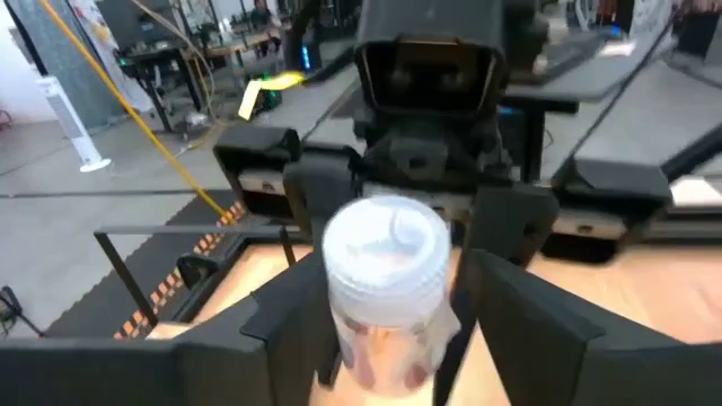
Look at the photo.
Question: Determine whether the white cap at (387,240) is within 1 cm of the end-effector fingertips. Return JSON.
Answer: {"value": false}

